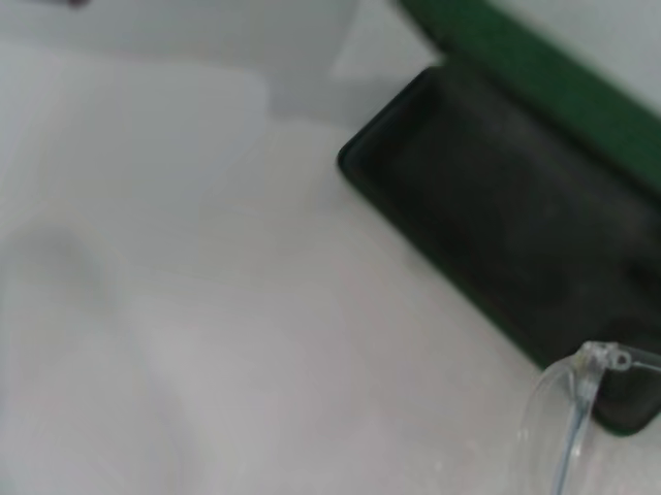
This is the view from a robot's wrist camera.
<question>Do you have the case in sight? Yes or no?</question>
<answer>yes</answer>
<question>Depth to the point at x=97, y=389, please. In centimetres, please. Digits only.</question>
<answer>28.3</answer>
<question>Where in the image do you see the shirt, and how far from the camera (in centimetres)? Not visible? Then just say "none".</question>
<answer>none</answer>
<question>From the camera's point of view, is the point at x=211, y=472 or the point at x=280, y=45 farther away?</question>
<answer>point at x=280, y=45</answer>
